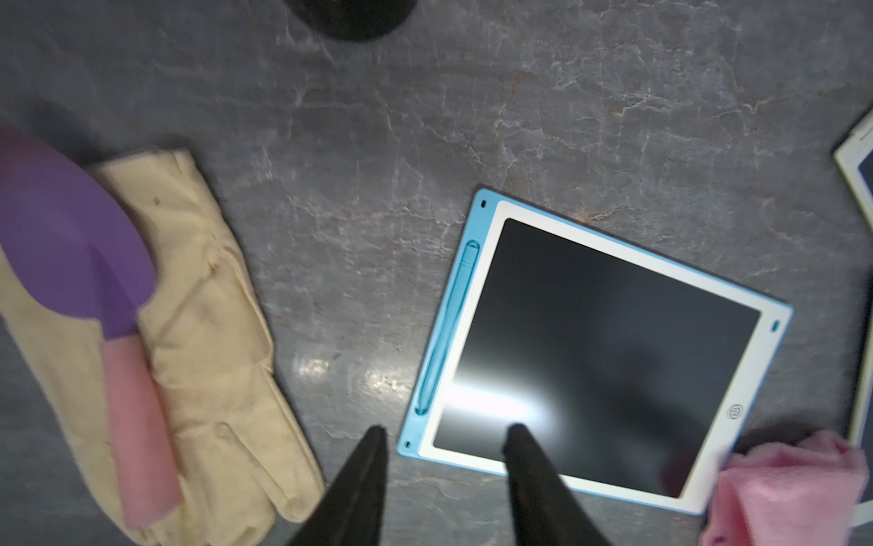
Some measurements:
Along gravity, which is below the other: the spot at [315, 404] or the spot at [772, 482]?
The spot at [315, 404].

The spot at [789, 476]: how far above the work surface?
3.8 cm.

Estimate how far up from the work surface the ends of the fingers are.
12.3 cm.

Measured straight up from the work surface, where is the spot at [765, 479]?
3.5 cm.

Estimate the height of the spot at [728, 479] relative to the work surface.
2.0 cm.

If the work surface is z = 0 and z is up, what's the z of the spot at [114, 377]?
1.8 cm.

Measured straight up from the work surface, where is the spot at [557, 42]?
0.0 cm.

